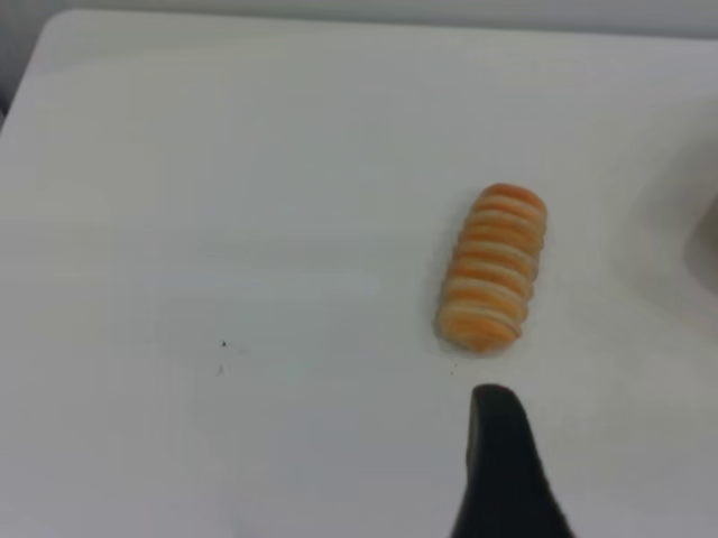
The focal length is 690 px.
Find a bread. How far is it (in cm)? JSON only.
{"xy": [487, 294], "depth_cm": 49.4}
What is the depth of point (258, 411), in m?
0.48
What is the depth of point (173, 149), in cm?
60.0
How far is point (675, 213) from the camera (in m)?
0.59
